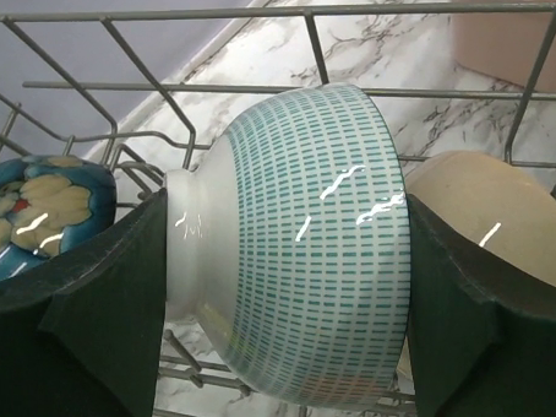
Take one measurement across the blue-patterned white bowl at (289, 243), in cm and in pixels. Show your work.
Physical span ≈ 8.9 cm
Opposite edges: (287, 92), (290, 400)
Apparent span = sqrt((290 - 287)^2 + (400 - 92)^2) = 308 px
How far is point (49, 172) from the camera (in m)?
0.26
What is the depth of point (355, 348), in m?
0.12
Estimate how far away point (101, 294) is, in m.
0.09
